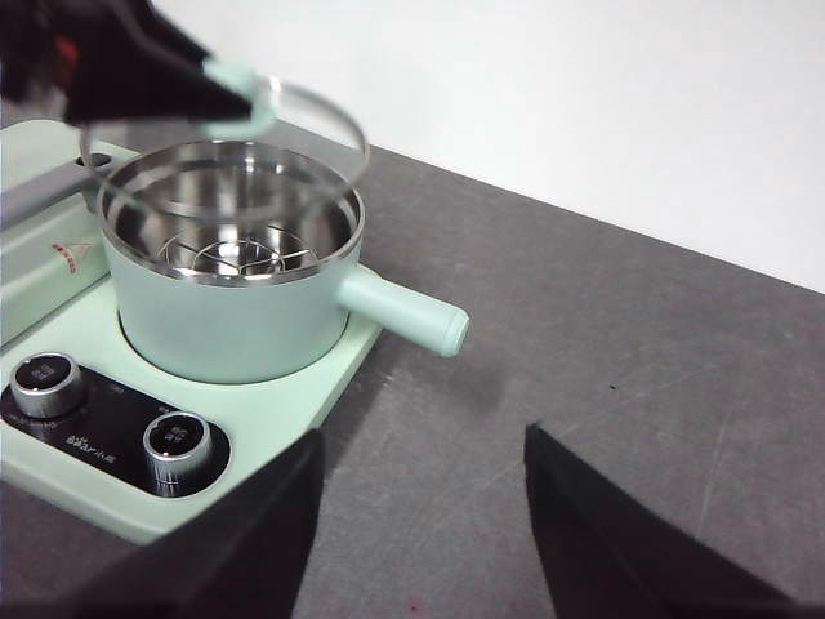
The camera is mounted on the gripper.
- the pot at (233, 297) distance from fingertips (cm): 22.5
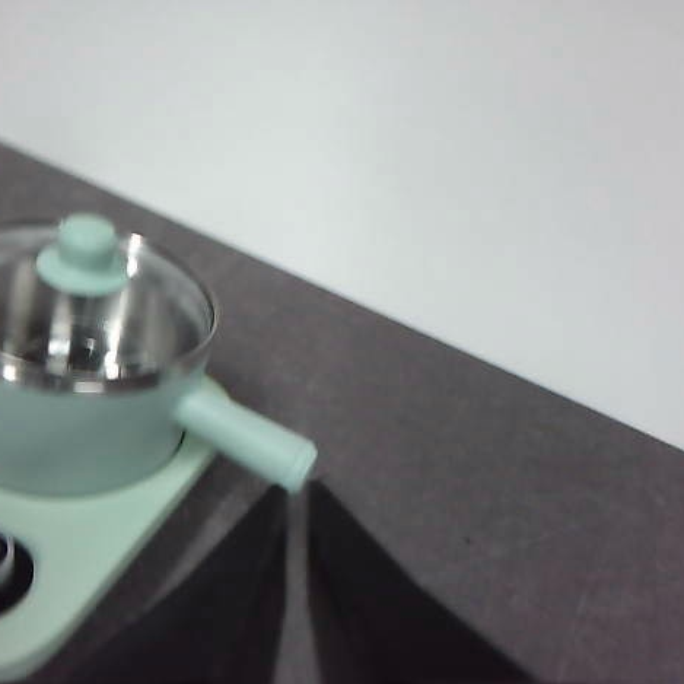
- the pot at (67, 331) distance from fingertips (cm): 32.1
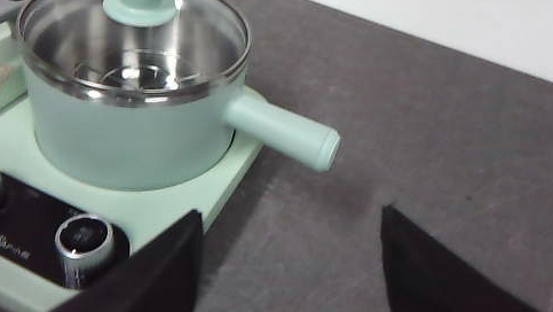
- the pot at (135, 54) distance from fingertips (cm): 31.5
